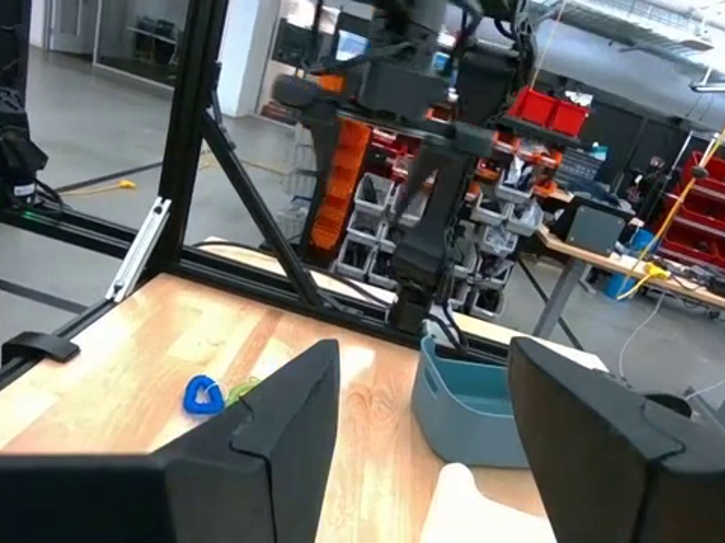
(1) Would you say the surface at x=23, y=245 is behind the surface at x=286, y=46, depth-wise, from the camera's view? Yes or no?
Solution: no
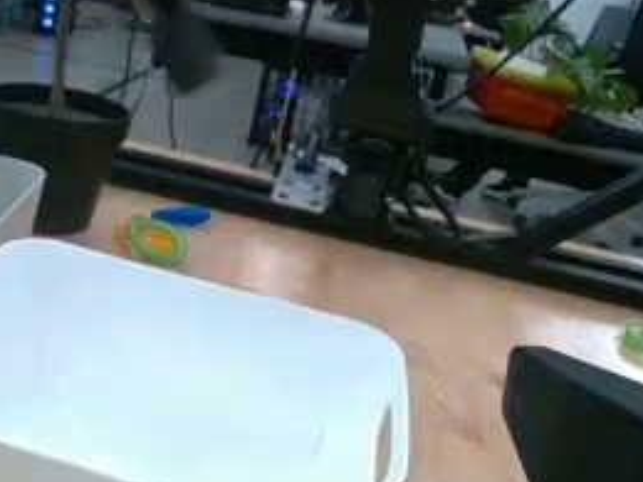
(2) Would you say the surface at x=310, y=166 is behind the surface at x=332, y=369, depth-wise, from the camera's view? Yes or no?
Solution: yes
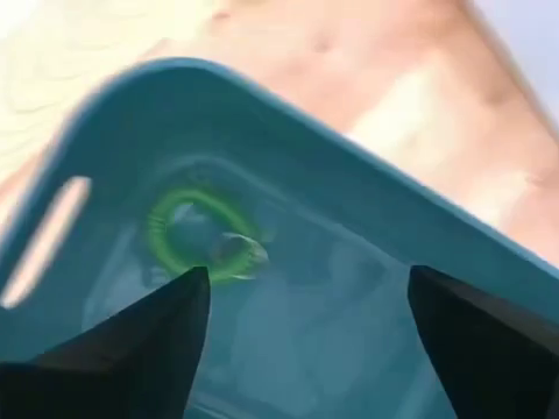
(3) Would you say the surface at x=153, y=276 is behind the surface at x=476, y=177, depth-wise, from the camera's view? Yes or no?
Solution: no
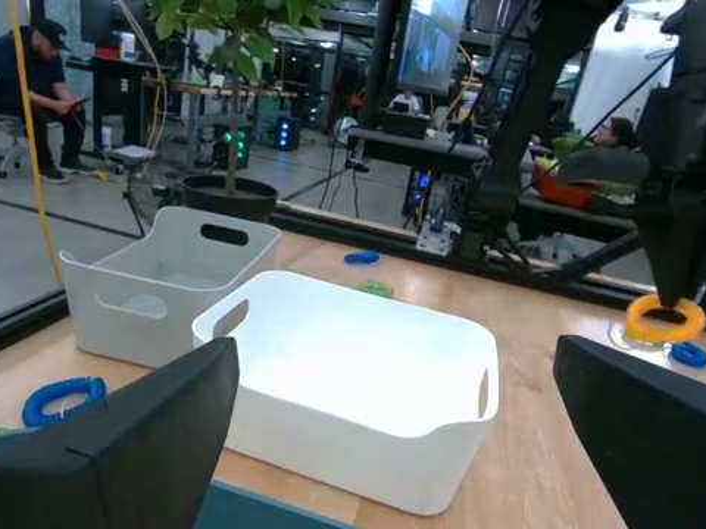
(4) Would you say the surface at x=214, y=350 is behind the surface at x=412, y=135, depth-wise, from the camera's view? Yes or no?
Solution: no
